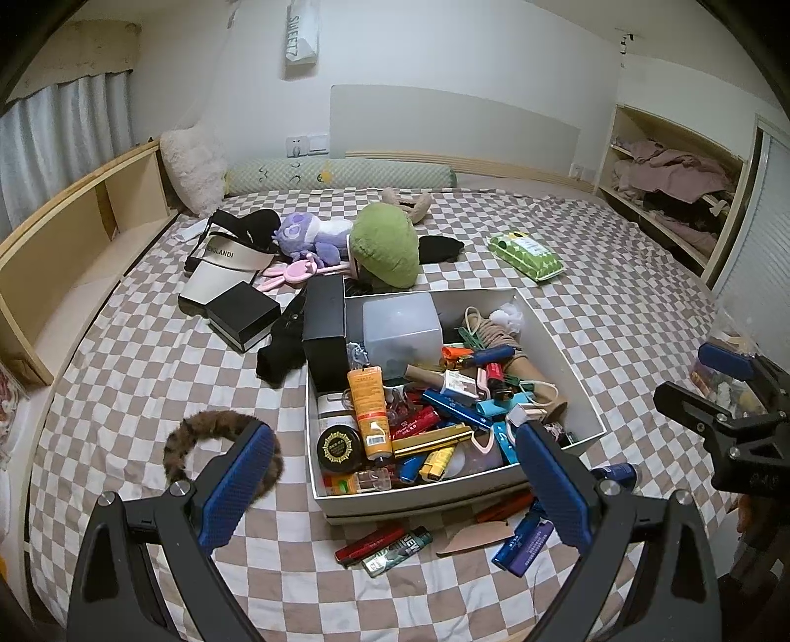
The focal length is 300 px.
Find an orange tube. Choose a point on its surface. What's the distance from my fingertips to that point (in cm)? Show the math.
Where the fingertips would meet: pixel (391, 417), depth ≈ 13.1 cm
Orange tube: pixel (370, 410), depth ≈ 29.4 cm
Ahead = object depth − fingertip depth = 29.4 − 13.1 = 16.3 cm
Right of the fingertips ≈ -2.1 cm
Down from the fingertips ≈ 3.6 cm
Straight-line distance = √(ahead² + right² + down²) = √(16.3² + (-2.1)² + 3.6²) = 16.8 cm
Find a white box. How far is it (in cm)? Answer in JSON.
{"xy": [558, 356], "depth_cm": 34.5}
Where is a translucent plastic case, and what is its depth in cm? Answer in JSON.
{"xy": [400, 326], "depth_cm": 35.9}
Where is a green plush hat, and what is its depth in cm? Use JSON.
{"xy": [384, 247], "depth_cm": 50.8}
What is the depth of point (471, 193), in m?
1.026
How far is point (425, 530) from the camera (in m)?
0.288
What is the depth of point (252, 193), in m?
0.937
